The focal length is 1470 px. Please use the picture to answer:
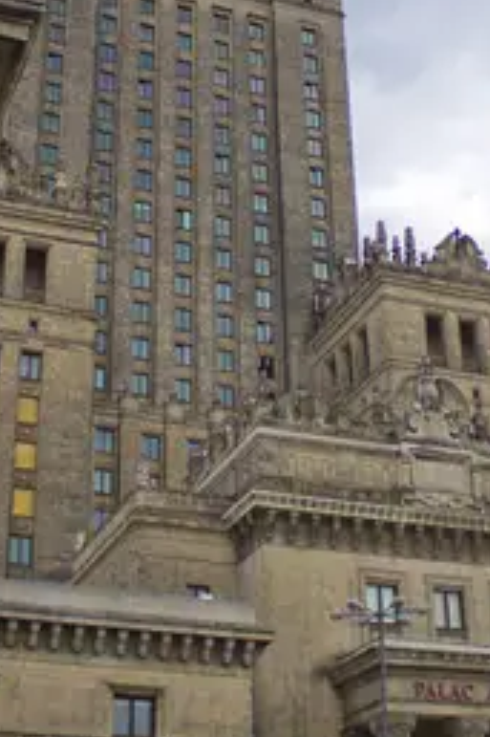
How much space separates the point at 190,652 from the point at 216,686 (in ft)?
5.26

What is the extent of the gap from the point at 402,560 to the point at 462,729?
9005mm

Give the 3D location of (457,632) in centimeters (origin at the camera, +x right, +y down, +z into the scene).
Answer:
(940, 1165, 6625)

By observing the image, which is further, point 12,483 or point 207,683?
point 12,483

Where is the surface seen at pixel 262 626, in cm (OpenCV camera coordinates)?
(66, 983, 5711)

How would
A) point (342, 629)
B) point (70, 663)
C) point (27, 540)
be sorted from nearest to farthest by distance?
point (70, 663)
point (342, 629)
point (27, 540)

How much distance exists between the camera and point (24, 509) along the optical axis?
80441 millimetres

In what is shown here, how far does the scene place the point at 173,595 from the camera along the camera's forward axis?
190 ft

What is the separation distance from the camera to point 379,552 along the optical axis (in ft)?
216

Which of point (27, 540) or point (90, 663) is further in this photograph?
point (27, 540)

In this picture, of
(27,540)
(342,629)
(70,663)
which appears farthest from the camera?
(27,540)

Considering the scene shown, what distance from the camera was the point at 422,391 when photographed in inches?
2863

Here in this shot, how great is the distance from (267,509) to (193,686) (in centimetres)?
1046

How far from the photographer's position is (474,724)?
2342 inches

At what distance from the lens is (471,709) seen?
196 feet

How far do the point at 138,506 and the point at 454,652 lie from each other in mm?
15001

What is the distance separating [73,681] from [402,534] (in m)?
18.9

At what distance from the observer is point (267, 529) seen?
6369cm

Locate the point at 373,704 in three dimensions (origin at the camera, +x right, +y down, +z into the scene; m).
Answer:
(5.05, 13.10, 58.73)

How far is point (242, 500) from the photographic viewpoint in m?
64.5

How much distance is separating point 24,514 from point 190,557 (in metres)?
18.3

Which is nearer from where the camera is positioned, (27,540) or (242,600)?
(242,600)

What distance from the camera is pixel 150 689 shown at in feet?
179
